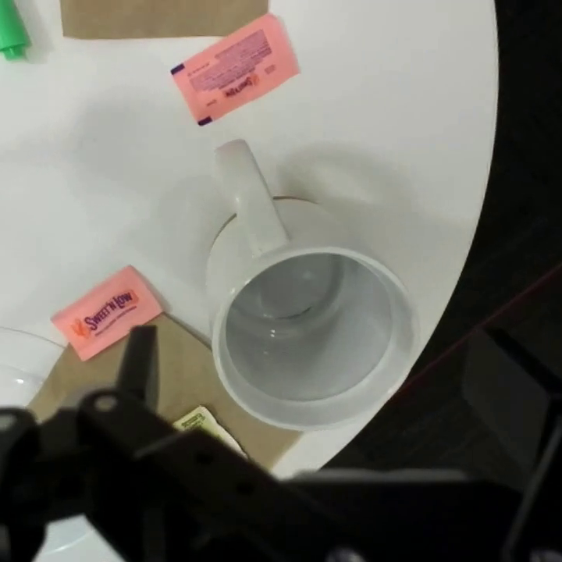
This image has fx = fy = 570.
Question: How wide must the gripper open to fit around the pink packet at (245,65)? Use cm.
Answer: 3.5cm

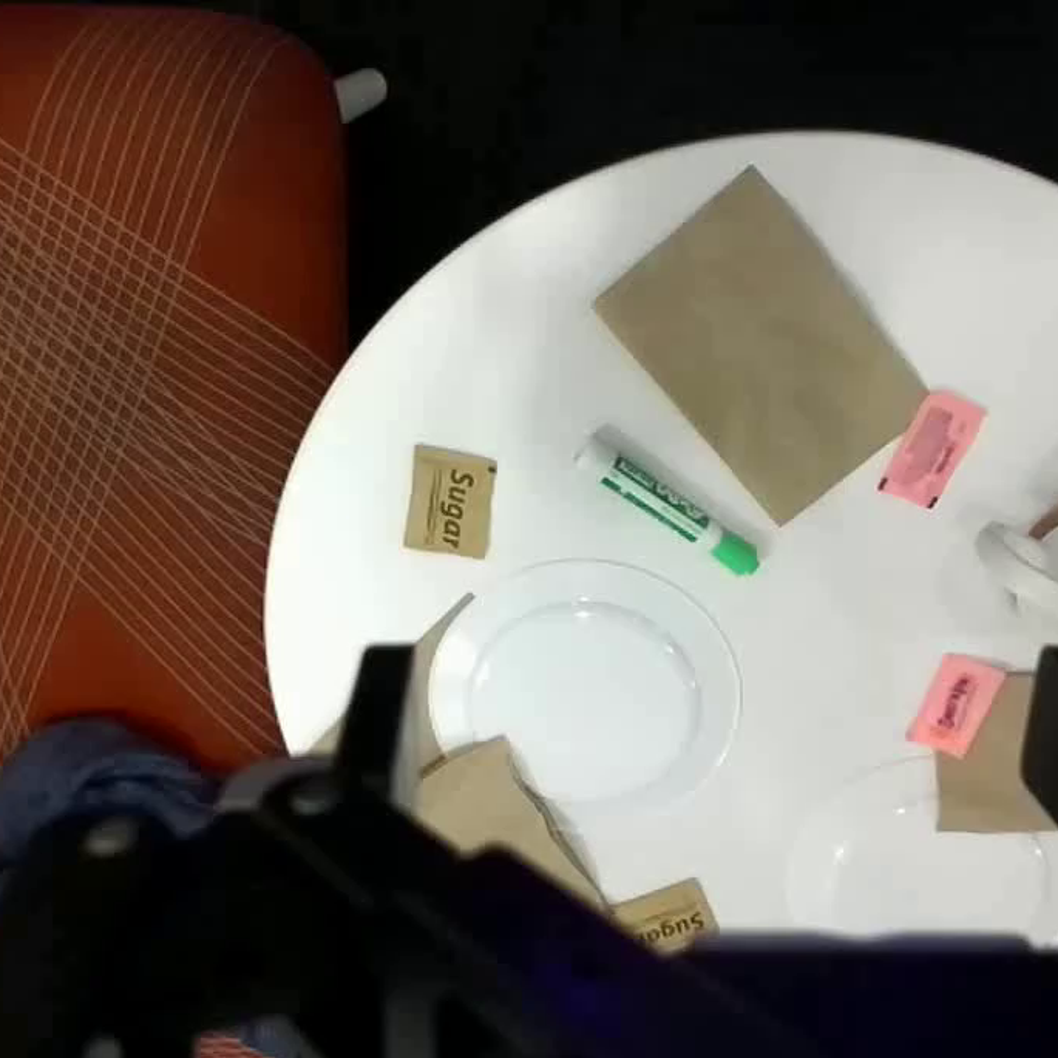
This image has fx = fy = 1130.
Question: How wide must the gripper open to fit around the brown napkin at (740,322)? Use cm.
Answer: 10.5cm

